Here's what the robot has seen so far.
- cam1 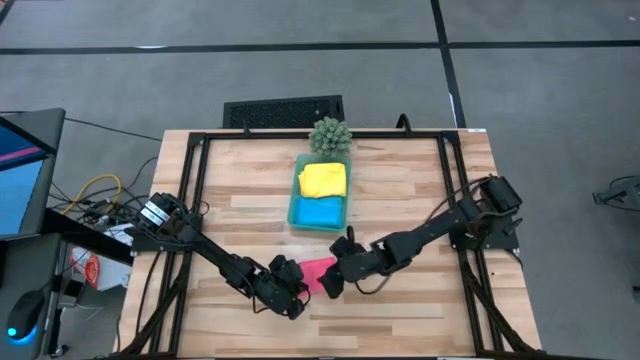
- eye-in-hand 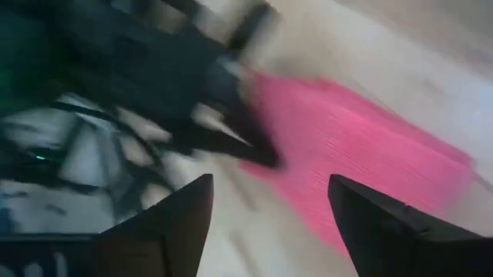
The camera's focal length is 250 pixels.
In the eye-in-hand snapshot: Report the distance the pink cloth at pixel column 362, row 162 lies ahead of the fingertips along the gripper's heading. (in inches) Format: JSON {"estimate_in": 2.2}
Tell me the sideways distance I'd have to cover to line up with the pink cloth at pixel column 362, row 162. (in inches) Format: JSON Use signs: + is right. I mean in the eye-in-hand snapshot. {"right_in": 2.6}
